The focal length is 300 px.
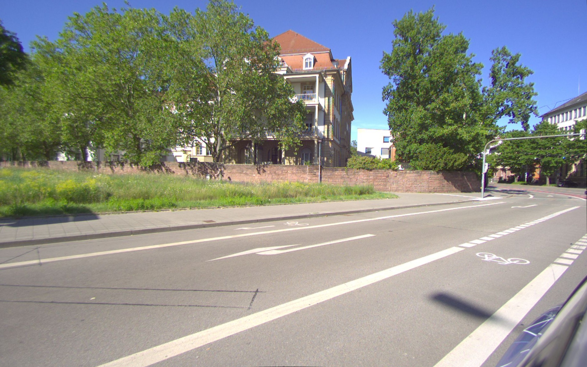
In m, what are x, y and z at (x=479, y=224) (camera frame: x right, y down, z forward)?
(6.60, 1.49, 10.55)

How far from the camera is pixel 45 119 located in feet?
109

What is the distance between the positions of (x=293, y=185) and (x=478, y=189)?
97.3 ft

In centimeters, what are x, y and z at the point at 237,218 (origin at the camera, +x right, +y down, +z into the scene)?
(-179, 127, 1036)

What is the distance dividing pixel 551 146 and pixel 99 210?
303 ft

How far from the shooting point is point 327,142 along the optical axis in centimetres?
4221

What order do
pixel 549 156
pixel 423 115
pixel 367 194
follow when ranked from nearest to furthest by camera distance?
pixel 367 194, pixel 423 115, pixel 549 156

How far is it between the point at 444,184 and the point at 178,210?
2976 centimetres

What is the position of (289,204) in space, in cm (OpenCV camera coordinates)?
(-3, 115, 1500)

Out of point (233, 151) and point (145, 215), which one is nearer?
point (145, 215)

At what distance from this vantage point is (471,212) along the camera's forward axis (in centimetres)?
1476

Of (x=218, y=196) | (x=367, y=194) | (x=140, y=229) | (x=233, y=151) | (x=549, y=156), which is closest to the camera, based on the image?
(x=140, y=229)

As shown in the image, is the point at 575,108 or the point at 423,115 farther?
the point at 575,108

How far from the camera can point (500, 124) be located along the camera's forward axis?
3255 cm

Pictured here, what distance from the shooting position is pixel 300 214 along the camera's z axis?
1191 cm

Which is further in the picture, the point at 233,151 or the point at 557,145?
the point at 557,145

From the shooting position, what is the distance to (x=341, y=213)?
1344 cm

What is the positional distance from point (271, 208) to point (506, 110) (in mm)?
30528

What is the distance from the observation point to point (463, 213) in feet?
46.1

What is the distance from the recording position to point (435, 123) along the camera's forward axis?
37.6m

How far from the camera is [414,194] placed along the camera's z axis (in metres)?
25.9

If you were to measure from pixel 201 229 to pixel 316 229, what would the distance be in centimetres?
340

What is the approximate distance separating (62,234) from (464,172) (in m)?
37.1
